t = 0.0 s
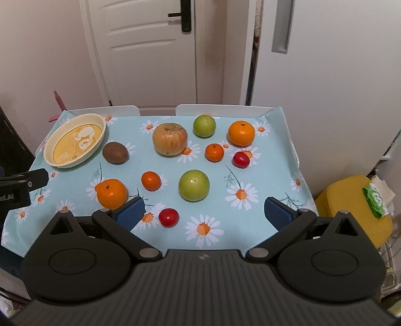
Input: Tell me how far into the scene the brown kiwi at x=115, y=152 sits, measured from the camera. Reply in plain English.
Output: 36.5 cm, roughly.
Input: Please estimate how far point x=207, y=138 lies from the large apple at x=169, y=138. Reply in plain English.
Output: Close to 10.8 cm.
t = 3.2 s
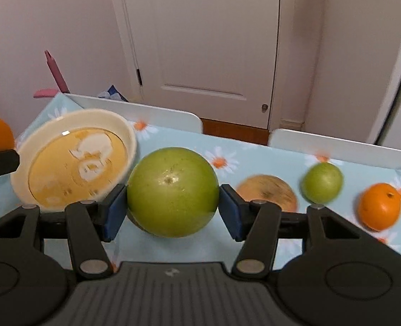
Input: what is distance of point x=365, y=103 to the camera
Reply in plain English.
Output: Close to 42.2 cm.
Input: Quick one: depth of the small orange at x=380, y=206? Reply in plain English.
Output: Looks like 25.8 cm.
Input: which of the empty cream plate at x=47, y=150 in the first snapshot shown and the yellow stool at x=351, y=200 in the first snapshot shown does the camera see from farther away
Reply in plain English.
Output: It would be the yellow stool.
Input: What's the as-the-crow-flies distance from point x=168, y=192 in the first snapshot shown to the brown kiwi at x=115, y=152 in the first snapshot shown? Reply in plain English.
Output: Around 14.3 cm, point to point.
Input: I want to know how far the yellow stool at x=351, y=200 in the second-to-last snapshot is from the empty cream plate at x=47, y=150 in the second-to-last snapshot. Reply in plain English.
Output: roughly 114.4 cm
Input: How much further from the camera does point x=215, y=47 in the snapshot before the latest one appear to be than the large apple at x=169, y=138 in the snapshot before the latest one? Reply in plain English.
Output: About 73.6 cm further away.
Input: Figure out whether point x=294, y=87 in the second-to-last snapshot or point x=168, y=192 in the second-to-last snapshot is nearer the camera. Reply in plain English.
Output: It's point x=168, y=192 in the second-to-last snapshot.
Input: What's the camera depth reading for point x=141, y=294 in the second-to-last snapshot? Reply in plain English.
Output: I'd say 3.8 cm.
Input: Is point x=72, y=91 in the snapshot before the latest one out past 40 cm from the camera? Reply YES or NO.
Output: YES.
